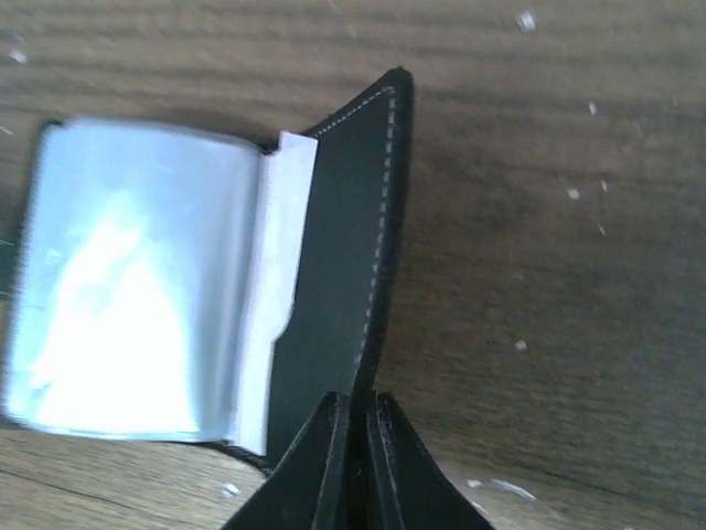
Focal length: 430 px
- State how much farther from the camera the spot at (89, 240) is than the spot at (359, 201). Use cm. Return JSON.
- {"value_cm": 2.8}
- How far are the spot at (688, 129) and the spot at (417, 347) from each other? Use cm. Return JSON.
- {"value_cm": 10.5}
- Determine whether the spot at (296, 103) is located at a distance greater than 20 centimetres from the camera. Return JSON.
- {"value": false}
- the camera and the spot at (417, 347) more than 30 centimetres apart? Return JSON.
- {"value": false}
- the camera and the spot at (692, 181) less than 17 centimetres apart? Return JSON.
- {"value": true}
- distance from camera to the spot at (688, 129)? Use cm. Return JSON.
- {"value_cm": 12.8}
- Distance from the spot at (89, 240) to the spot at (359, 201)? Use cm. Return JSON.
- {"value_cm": 8.5}
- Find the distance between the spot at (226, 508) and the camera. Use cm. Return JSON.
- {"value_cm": 14.5}
